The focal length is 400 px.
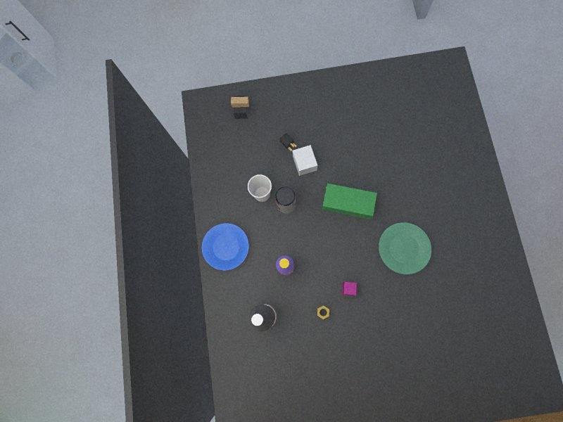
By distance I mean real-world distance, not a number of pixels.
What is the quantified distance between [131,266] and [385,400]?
904 millimetres

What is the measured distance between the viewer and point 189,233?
200.0cm

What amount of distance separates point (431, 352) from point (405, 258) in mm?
313

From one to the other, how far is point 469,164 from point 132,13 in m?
2.23

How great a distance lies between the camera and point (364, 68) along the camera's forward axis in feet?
5.02

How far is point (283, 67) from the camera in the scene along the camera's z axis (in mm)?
2389

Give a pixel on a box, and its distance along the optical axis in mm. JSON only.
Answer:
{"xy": [305, 160], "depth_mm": 1399}

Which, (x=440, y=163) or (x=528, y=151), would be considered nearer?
(x=440, y=163)

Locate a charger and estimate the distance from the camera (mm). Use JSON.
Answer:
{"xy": [287, 141], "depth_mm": 1435}

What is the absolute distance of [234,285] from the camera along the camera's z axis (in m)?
1.37

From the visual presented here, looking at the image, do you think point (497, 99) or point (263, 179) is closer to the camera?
point (263, 179)

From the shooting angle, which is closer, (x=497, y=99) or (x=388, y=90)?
(x=388, y=90)

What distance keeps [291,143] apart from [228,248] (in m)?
0.44

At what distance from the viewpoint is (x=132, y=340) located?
3.746 ft

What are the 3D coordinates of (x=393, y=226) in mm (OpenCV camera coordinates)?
(386, 55, 1377)

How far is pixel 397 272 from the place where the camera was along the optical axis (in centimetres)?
134.2

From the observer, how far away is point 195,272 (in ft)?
6.57

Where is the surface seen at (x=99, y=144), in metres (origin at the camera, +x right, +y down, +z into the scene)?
(-1.065, -0.389, 2.327)

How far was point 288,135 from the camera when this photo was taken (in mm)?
1446
